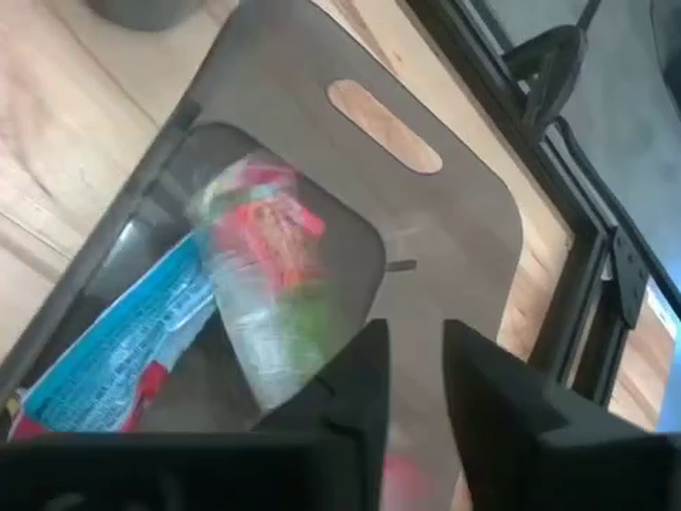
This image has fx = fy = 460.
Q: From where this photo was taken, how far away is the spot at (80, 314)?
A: 6.7 in
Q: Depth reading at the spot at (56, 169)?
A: 6.9 in
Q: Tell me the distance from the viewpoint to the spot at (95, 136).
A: 7.2 in
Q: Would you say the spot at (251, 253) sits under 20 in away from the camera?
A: yes
